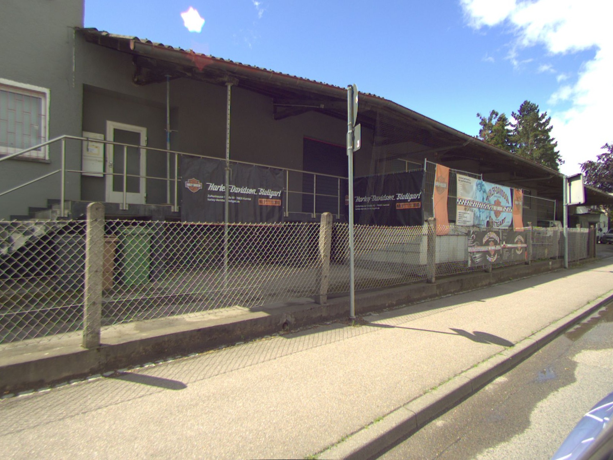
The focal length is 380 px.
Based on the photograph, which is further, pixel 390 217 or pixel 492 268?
pixel 492 268

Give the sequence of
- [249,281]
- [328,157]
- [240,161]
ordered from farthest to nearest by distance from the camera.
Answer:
[328,157], [240,161], [249,281]

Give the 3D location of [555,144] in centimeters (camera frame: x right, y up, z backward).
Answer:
(4041, 1338, -6315)

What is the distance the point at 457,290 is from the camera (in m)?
8.18

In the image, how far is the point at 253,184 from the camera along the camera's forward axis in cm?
891

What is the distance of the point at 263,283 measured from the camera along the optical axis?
7528 mm

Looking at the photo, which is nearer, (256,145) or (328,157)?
(256,145)

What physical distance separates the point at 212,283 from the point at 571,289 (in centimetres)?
816

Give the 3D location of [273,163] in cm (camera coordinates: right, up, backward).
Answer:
(-101, 195, -1148)

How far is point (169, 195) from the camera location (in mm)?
7828

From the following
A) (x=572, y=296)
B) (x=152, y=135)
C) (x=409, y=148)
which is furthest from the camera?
(x=409, y=148)

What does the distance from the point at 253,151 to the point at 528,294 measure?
7625 millimetres

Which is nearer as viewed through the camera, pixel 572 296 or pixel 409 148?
pixel 572 296

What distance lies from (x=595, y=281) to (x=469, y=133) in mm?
5241

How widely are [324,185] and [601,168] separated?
7469 centimetres

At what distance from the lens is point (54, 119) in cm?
753

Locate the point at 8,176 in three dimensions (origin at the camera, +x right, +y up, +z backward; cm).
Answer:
(-566, 98, -701)

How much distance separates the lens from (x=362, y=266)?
424 inches

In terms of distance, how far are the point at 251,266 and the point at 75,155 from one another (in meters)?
4.68

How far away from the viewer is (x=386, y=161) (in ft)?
50.8

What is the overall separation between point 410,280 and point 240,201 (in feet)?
13.7

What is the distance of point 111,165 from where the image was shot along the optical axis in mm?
8708

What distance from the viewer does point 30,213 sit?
7229 mm
